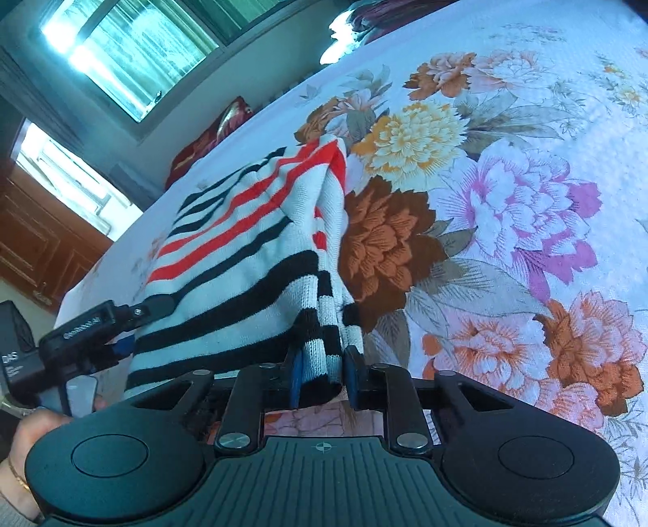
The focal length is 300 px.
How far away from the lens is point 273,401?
0.087 metres

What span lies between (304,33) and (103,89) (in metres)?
1.422

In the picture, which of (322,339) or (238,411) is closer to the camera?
(238,411)

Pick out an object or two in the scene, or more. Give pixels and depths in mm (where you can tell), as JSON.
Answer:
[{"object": "window", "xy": [134, 53]}, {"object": "garment", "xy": [251, 243], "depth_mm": 220}]

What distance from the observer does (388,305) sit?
0.178 meters

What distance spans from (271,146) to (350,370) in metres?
0.376

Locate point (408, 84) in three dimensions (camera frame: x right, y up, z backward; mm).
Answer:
(105, 234, -294)

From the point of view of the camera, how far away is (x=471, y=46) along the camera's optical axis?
0.263 meters

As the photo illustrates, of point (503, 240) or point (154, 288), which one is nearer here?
point (503, 240)

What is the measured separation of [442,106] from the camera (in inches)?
9.45

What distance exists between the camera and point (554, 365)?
0.106 metres

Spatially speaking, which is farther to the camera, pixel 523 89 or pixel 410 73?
pixel 410 73

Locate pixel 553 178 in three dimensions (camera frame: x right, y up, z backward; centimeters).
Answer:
(15.2, 6.7, -14.6)

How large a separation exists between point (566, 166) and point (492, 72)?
164 millimetres

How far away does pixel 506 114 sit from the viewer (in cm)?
19.1

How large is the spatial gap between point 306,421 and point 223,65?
6.543ft

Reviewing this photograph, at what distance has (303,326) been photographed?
13.3 centimetres

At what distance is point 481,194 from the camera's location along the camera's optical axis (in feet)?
0.577
